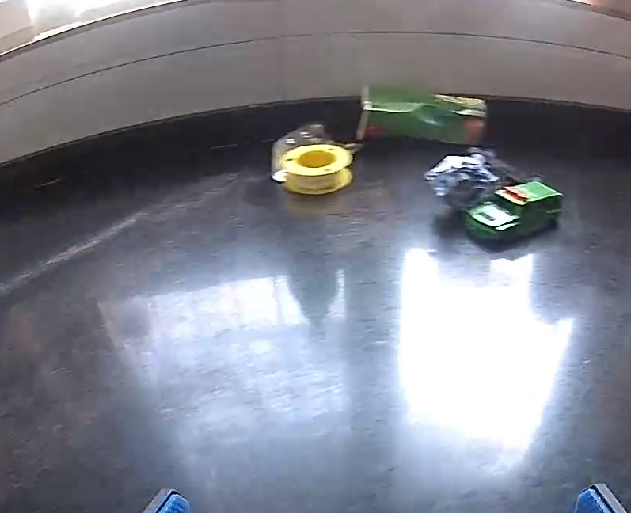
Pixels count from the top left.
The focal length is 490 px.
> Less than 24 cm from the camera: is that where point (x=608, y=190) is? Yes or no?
No
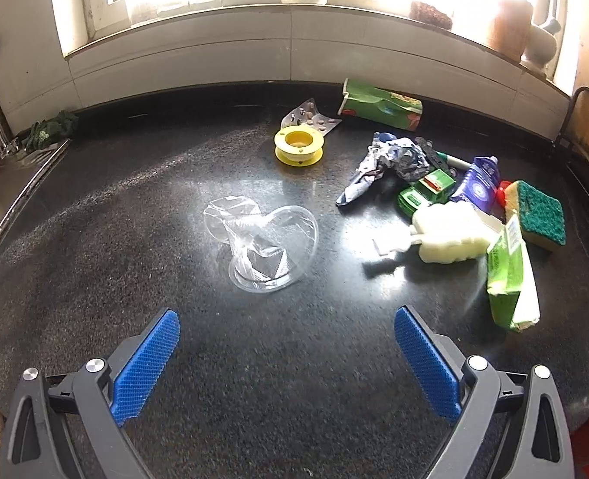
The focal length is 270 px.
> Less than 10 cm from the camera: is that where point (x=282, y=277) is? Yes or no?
No
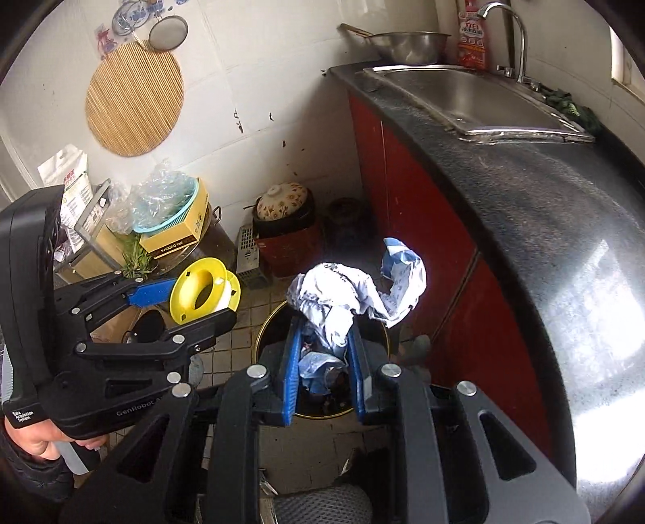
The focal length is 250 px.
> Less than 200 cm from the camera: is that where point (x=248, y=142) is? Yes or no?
Yes
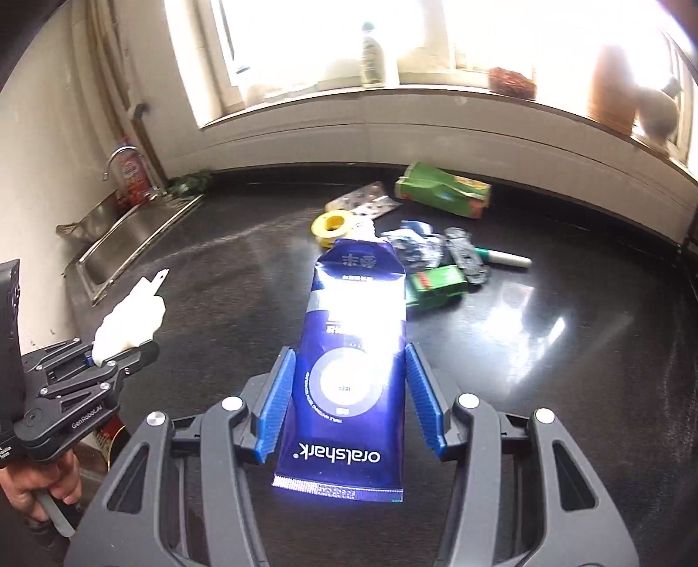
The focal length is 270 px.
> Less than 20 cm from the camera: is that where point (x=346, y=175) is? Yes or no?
No
